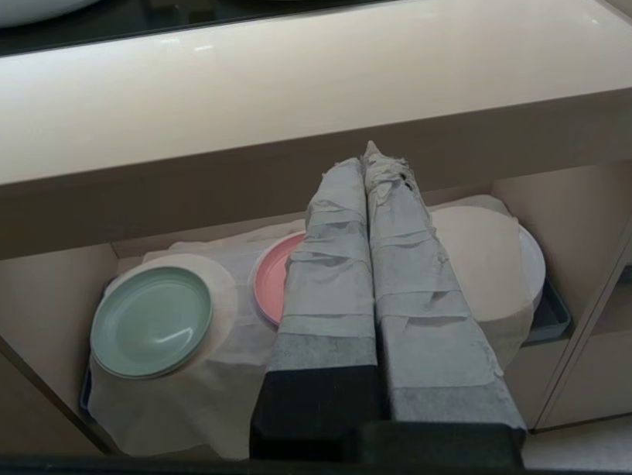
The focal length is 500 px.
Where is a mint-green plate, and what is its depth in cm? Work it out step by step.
Position in the image: (154, 313)
Endpoints: (94, 319), (209, 325)
Span in the image = √((209 − 94)² + (325 − 319)²) = 115 px
Actual span ≈ 19.1 cm
Depth = focal length × actual span ÷ span in the image = 500 × 19.1 ÷ 115 = 83.0 cm
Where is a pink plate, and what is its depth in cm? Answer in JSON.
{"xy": [271, 266], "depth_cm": 84.3}
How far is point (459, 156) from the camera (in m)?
0.480
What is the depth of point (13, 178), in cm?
43.0
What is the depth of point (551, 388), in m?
0.915
